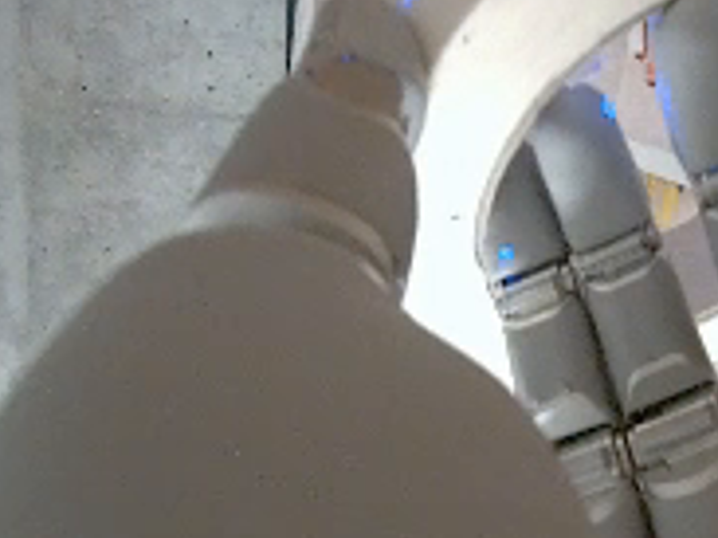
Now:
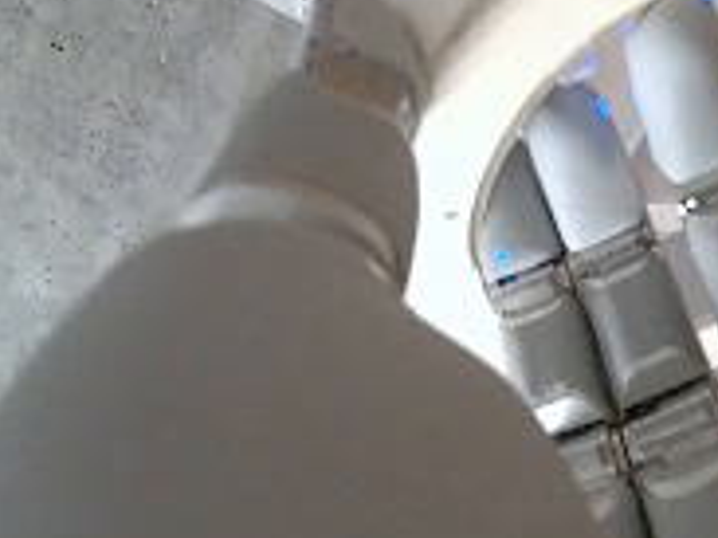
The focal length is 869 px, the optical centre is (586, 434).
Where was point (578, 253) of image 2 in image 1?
moved
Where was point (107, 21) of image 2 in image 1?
out of view
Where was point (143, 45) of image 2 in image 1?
out of view
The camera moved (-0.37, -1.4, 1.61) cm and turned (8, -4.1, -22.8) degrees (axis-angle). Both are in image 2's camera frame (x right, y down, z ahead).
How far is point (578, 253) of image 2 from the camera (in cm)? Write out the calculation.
In image 1: it moved, so can't triangulate
Estimated depth ≈ 13.3 cm
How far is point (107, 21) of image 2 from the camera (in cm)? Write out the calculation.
In image 1: out of view, so can't triangulate
Estimated depth ≈ 81.2 cm
